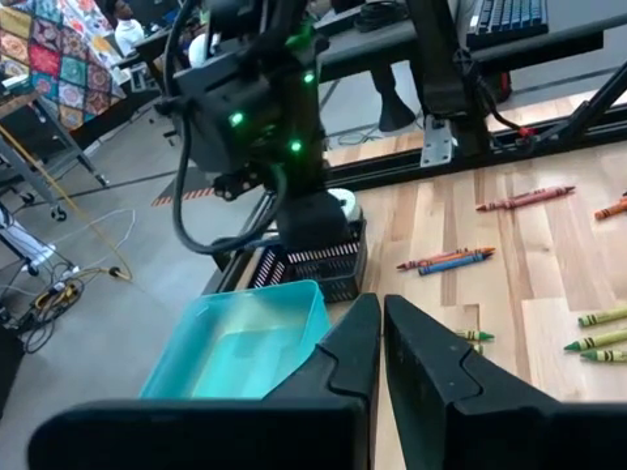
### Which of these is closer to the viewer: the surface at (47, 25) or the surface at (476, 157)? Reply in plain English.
Pretty sure it's the surface at (476, 157).

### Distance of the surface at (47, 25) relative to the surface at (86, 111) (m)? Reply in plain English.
They're about 1.02 m apart.

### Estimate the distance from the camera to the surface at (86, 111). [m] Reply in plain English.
About 5.66 m.

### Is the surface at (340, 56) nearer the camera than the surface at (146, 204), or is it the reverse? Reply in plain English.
The surface at (340, 56), it seems.

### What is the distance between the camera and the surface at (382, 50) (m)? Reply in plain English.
About 0.91 m from the camera.

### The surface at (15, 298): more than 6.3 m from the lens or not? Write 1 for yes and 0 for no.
0

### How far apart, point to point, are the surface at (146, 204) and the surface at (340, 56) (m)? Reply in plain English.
They're about 2.96 m apart.

